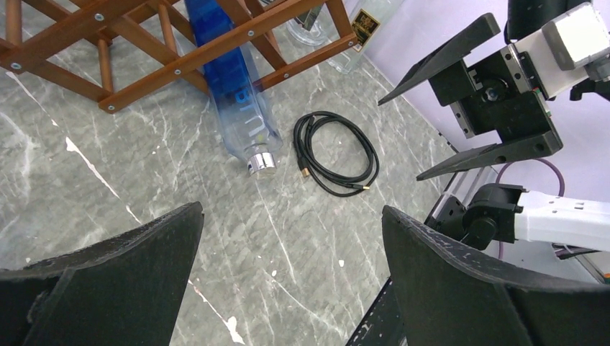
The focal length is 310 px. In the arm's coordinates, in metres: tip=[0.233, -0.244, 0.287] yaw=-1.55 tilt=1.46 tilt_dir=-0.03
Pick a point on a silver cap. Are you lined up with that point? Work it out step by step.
Silver cap: pixel (261, 161)
Spot straight below the gripper: (202, 304)
Gap right in the image ≈ 0.029 m
Gap up in the image ≈ 0.150 m
Image right, in the arm's axes = (cos(yaw), sin(yaw)) = (cos(-1.55), sin(-1.55)) = (0.021, -1.000)
Image up, in the arm's axes = (-sin(yaw), cos(yaw)) = (1.000, 0.021)
Move = gap right × image right + gap up × image up = 0.029 × (0.021, -1.000) + 0.150 × (1.000, 0.021) = (0.151, -0.026) m
Target = tip + move = (0.233, -0.244) + (0.151, -0.026) = (0.384, -0.270) m
Distance to move = √(0.151² + (-0.026)²) = 0.153 m
Lined up (within 0.02 m)? 0.153 ≥ 0.02, so no
